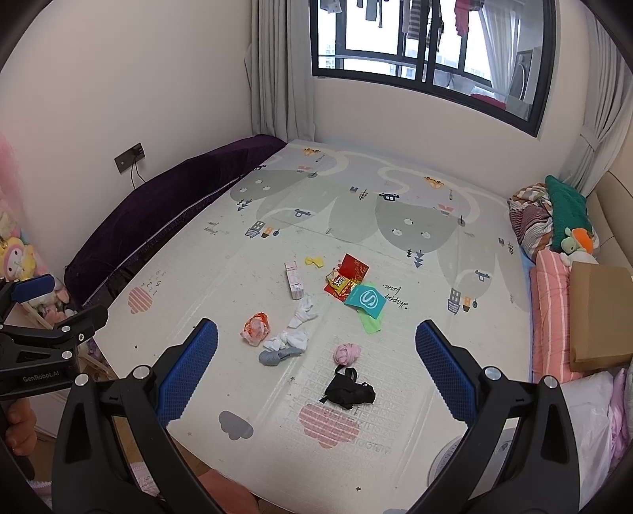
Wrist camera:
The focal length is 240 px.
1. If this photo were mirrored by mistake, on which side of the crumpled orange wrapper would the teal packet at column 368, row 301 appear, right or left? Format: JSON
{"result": "left"}
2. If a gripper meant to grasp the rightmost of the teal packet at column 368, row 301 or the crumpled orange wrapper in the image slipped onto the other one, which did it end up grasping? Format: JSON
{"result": "the crumpled orange wrapper"}
